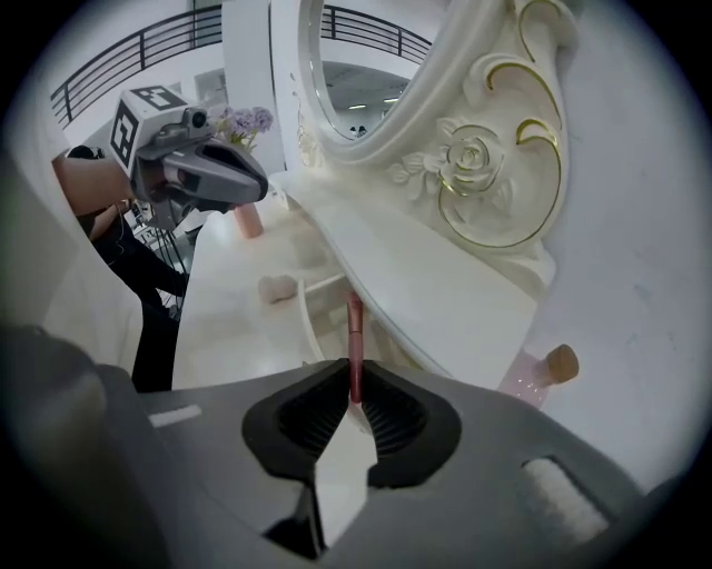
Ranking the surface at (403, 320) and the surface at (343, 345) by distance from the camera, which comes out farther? surface at (343, 345)
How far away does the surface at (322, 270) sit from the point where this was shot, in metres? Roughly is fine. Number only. 0.29
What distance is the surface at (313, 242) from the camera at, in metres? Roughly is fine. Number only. 0.35
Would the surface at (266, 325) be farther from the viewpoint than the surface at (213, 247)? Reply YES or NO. NO
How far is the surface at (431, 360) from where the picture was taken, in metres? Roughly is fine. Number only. 0.10
